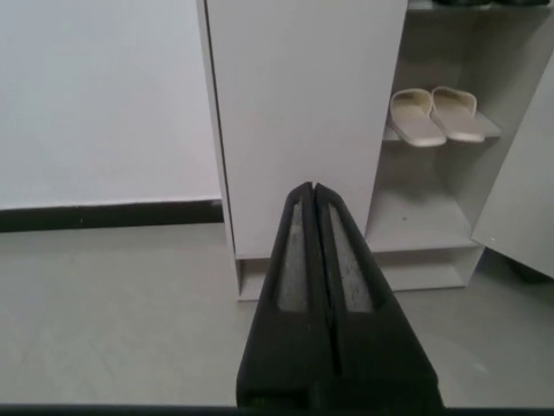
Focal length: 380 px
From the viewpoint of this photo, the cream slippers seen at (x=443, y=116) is 61.5 centimeters away.
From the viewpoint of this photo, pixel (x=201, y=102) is 73.1 centimeters away.
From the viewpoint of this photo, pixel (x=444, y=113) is 62.3 centimeters away.
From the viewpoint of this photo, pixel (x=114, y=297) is 76.0 centimeters away.
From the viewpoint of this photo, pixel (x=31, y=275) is 80.2 centimeters away.
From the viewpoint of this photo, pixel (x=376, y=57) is 45.7 centimeters away.
